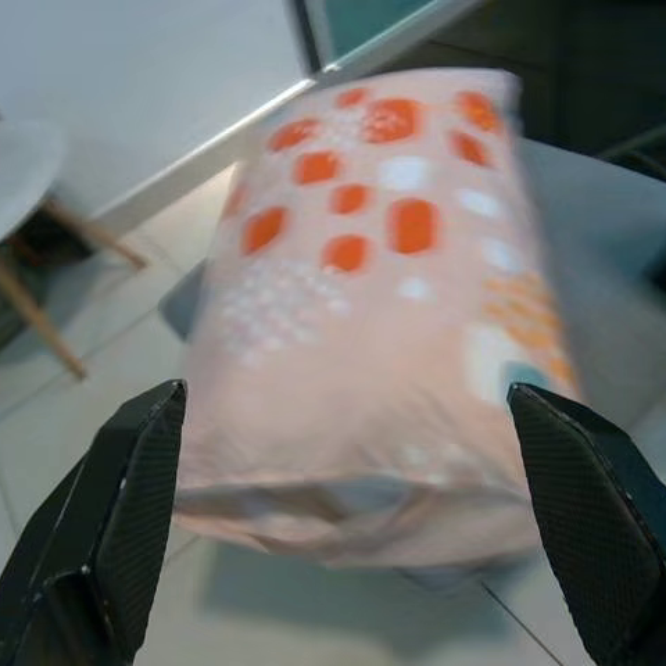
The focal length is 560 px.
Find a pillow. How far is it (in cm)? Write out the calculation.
Pixel: (373, 276)
Opposite edges: (200, 302), (562, 329)
Span in the image = √((562 - 200)² + (329 - 302)²) = 363 px
Actual span ≈ 35.9 cm
Depth = focal length × actual span / span in the image = 560 × 35.9 / 363 = 55.4 cm
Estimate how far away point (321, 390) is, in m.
0.463
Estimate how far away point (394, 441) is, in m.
0.431
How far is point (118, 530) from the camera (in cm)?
7.5
